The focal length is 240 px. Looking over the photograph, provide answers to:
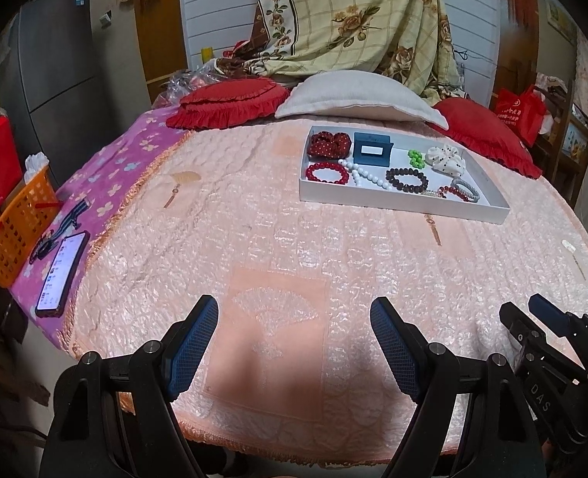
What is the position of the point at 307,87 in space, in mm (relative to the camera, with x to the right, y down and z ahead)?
(34, -386, 520)

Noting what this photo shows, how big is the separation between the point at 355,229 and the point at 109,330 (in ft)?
0.992

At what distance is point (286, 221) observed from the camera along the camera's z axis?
0.944 feet

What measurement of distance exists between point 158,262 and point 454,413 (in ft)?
1.125

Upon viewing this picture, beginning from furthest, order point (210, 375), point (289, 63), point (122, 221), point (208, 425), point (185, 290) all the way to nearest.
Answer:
point (289, 63), point (122, 221), point (185, 290), point (210, 375), point (208, 425)

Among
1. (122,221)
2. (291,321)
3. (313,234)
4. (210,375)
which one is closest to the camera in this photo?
(210,375)

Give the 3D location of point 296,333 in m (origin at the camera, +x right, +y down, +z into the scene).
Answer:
(0.002, 0.080, 0.192)

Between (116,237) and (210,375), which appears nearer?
(210,375)

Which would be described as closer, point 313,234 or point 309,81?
point 313,234

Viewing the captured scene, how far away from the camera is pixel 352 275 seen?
0.760ft

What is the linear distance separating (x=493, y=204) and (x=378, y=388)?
0.361 meters

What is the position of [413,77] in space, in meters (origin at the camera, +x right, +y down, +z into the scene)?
(0.554, -0.750, 0.817)

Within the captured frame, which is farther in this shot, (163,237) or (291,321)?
(163,237)

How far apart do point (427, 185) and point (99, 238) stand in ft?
1.738

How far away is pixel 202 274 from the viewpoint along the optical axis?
0.236 m

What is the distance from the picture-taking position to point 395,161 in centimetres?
38.6

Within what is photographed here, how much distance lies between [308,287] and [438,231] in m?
0.189

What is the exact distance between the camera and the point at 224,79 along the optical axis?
2.621 ft

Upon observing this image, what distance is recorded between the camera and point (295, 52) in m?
0.831

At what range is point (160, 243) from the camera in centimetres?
26.9

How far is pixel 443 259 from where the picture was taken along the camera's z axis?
9.38 inches

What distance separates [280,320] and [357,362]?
2.99 inches

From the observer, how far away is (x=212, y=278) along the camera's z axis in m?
0.233
